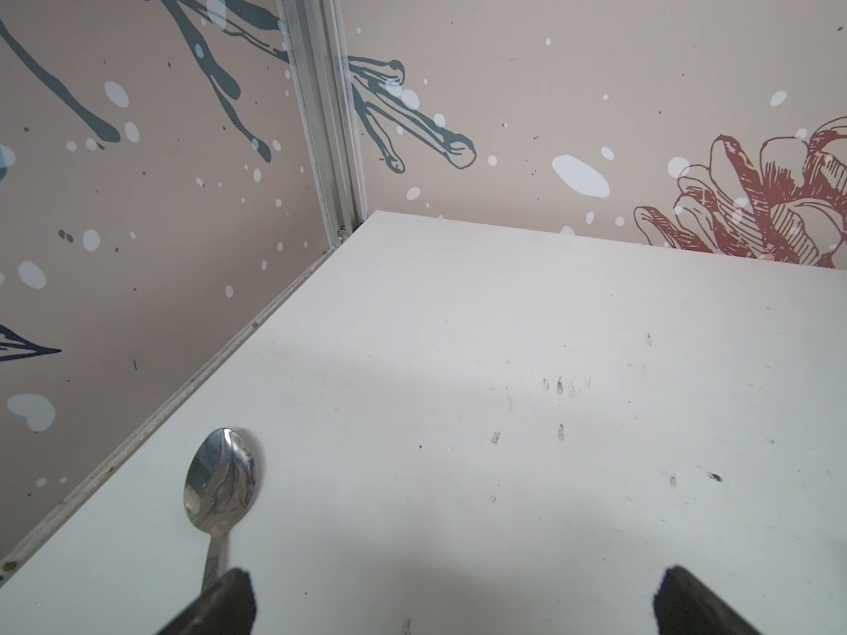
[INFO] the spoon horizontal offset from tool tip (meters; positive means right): -0.12
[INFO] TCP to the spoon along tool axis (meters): 0.09
